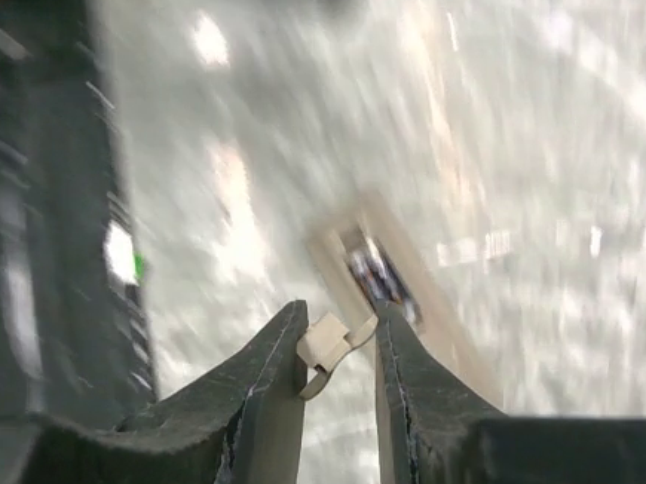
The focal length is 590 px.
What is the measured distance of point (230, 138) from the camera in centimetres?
34.1

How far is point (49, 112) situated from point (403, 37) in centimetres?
21.1

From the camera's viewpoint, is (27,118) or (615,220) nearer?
(615,220)

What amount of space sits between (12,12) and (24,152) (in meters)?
0.09

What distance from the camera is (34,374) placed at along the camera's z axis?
0.34m

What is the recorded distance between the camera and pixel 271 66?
13.49 inches

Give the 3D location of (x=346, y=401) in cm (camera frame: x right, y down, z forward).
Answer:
(0.4, 2.3, 8.5)

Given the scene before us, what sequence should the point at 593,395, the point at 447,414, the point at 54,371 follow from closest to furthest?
the point at 447,414 → the point at 593,395 → the point at 54,371

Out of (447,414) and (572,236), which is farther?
(572,236)

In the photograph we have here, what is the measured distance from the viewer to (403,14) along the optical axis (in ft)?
1.11

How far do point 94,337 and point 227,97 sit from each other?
15.7 cm

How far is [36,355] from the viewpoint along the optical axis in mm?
337

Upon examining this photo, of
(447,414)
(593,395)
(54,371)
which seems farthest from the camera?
(54,371)

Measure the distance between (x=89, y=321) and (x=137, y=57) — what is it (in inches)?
6.16

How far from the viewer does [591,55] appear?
0.32m

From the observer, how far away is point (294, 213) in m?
0.33

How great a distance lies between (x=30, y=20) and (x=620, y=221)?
36.2 cm

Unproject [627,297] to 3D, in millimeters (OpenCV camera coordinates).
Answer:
(166, 30, 309)

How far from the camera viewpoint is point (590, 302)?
0.31 meters

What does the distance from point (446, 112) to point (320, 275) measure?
0.384 feet

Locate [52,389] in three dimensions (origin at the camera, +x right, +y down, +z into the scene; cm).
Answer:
(-15.1, 8.3, 33.5)

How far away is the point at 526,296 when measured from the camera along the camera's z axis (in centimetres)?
31.5

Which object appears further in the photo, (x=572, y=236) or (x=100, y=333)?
(x=100, y=333)
